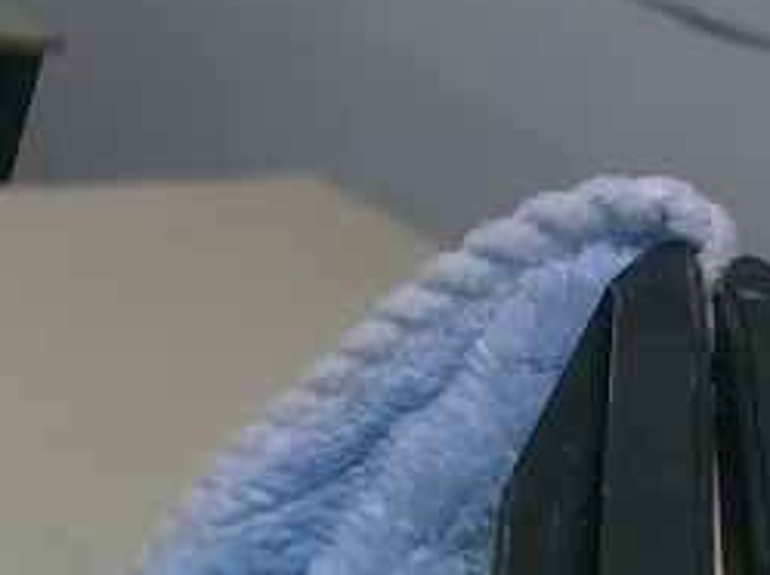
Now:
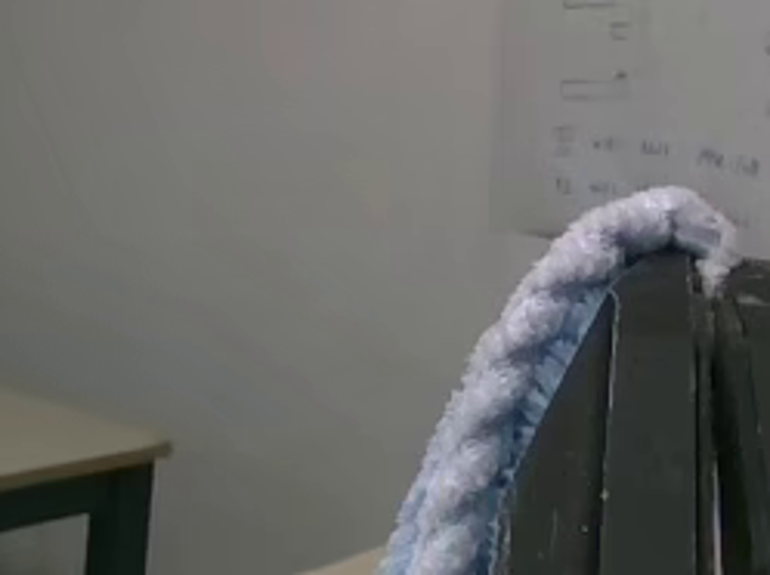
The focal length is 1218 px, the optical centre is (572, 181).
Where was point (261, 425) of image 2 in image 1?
[154, 58]
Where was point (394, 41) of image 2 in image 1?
out of view
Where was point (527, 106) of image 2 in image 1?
out of view
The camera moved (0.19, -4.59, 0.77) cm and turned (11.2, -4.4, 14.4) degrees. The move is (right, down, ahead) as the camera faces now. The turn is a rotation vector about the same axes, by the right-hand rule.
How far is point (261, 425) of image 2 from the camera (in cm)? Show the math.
Same point in image 1: (154, 58)
Lens distortion: small
Corrected for the turn = (154, 58) rotated by (-11.2, 4.4, -14.4) degrees = (265, 389)
Disparity in y = 389 - 425 = -36 px
Pixels from centre = 389 - 181 = 208 px
Depth = (focal length × move down - pixels from centre × move ahead) / disparity = (1218 × (-4.59) - 208 × 0.77) / (-36) = (-5590.62 - 160.16) / (-36) = -5750.78 / (-36) = 159.7 cm
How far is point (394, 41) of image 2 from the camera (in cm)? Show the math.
Same point in image 1: out of view, so can't triangulate
Depth ≈ 149.2 cm
